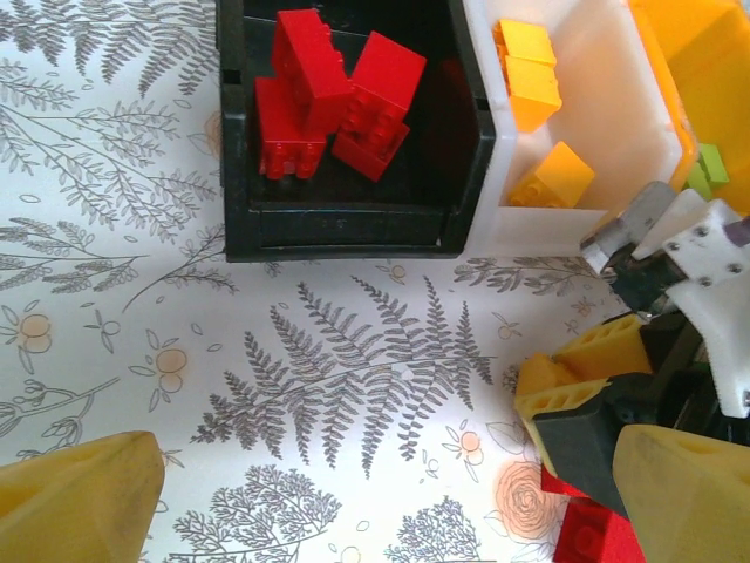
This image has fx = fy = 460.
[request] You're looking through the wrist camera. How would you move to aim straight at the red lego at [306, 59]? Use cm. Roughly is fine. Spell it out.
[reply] four centimetres left and seven centimetres up
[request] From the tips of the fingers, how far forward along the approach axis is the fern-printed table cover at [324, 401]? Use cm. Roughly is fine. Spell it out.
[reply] eleven centimetres
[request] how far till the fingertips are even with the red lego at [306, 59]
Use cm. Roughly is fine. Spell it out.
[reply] sixteen centimetres
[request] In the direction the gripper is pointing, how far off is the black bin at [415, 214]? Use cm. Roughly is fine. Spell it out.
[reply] fourteen centimetres
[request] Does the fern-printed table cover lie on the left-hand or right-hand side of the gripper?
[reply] left
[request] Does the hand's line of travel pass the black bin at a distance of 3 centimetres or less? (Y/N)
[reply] Y
